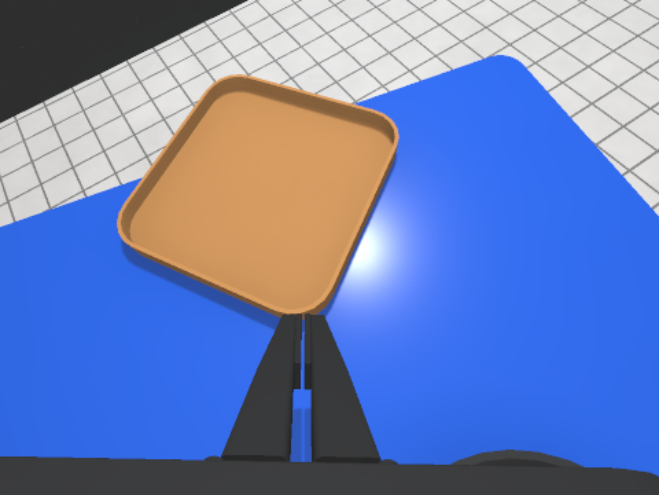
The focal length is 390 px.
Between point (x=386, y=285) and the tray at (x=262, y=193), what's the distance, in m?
0.095

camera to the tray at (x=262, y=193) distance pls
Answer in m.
0.244

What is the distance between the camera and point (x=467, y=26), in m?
0.303

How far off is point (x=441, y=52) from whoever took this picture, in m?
0.293

